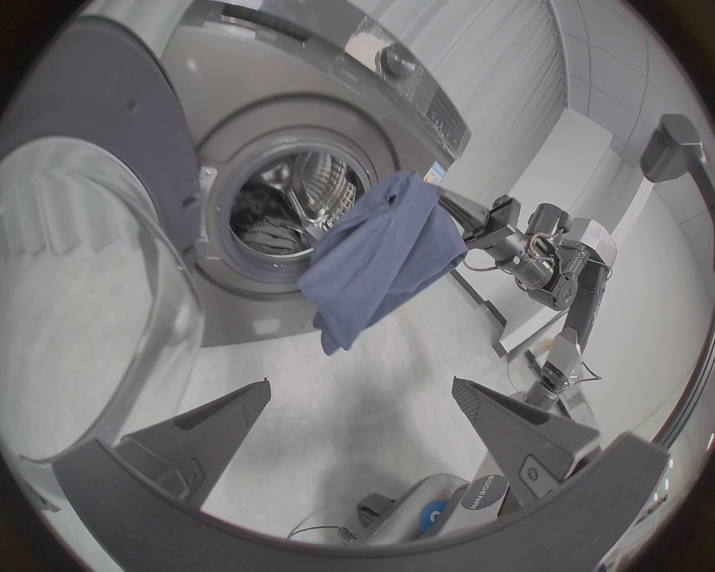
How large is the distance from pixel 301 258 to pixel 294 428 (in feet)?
1.64

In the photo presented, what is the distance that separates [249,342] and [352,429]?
45.2 centimetres

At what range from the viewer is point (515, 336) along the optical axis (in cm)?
143.8

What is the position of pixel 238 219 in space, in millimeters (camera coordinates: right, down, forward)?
(-403, -225, 574)

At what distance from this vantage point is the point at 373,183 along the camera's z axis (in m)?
0.38

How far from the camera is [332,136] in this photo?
0.27 m

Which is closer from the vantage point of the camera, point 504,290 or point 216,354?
point 216,354

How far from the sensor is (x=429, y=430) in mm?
675

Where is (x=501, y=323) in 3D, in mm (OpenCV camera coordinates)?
(1992, 523, 2283)

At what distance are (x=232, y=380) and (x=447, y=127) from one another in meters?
0.85

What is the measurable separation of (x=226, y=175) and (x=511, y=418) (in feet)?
1.24

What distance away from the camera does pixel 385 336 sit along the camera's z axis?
0.98 meters

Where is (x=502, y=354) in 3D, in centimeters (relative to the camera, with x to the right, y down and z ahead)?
(140.5, 66.6, 154.8)

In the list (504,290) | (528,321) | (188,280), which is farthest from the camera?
(504,290)

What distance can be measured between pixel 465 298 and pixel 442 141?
2.24 m

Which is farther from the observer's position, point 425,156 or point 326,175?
point 326,175

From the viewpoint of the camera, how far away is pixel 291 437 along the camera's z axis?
451 millimetres

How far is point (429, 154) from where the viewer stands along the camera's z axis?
365mm

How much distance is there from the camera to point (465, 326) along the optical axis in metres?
1.61

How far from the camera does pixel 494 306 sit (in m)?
2.31

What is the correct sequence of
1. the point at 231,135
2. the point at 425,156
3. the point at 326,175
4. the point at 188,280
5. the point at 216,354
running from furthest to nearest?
the point at 326,175
the point at 216,354
the point at 425,156
the point at 231,135
the point at 188,280

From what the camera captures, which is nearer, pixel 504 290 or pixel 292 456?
pixel 292 456

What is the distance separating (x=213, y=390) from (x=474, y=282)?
2824mm
